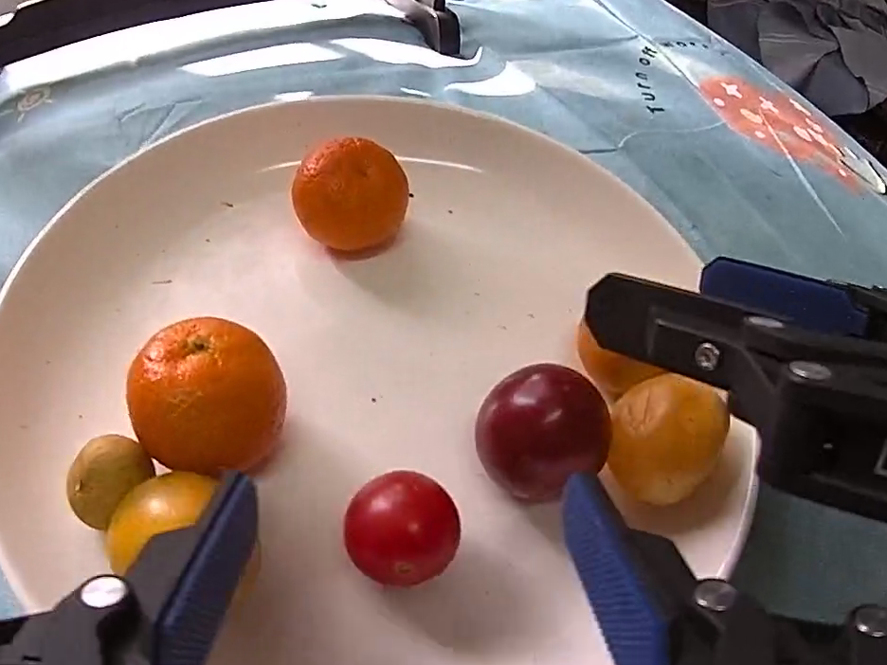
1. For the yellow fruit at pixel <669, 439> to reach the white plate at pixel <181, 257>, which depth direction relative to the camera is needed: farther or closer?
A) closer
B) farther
B) farther
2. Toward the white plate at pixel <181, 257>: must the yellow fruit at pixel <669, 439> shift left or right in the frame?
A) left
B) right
A) left
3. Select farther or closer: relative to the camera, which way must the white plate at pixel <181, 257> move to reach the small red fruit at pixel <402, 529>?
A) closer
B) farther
A) closer
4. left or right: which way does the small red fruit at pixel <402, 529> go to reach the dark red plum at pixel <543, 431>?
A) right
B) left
A) right
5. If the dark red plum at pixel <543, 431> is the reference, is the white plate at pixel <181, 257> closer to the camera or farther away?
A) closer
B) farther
B) farther
